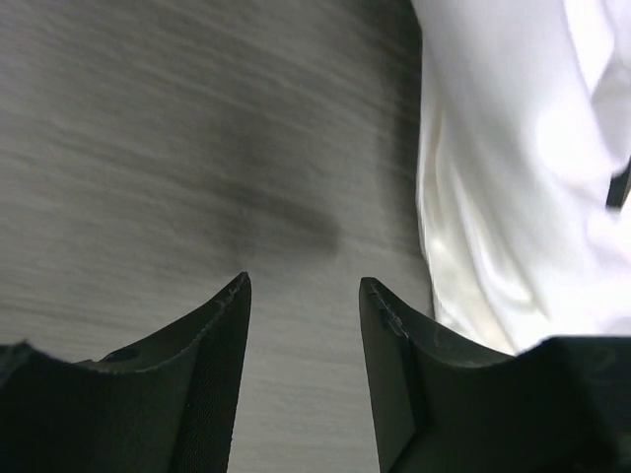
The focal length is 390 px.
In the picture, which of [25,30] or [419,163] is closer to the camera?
[25,30]

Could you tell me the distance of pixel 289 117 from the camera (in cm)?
13.6

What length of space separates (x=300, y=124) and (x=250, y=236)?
4.6 centimetres

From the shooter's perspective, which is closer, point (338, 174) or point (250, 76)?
point (250, 76)

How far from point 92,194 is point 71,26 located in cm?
5.0

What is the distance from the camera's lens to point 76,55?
0.369 feet

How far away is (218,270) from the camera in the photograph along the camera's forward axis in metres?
0.153

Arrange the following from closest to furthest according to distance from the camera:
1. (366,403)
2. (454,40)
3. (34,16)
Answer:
(34,16)
(454,40)
(366,403)

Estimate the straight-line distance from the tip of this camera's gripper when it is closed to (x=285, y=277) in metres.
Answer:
0.017

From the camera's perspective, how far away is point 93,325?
149 millimetres

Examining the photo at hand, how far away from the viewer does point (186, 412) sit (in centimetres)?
7.2

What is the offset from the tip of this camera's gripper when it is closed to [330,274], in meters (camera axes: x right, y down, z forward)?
(0.010, -0.003, 0.019)

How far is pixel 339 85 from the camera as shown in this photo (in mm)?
136

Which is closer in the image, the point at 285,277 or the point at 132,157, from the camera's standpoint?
the point at 132,157

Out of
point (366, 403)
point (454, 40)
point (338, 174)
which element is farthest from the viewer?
point (366, 403)

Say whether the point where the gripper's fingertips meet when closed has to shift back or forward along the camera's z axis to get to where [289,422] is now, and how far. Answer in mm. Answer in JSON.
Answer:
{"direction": "forward", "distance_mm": 50}

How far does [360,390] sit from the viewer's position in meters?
0.204

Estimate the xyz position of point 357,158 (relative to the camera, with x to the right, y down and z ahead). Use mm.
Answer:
(16, -31, 149)

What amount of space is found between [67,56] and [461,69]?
0.123m

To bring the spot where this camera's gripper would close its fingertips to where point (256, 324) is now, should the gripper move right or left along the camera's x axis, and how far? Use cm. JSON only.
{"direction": "left", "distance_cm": 2.3}

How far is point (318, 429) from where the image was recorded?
0.208 metres

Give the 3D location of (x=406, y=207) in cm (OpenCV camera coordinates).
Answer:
(3.8, -1.3, 16.4)

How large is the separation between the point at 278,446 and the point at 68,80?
0.191m

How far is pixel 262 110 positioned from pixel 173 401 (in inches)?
3.89

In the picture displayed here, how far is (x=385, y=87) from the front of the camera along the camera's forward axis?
141 millimetres

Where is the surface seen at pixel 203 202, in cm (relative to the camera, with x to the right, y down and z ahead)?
(-4.1, -1.3, 14.1)

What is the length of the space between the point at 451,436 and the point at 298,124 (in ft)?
0.358
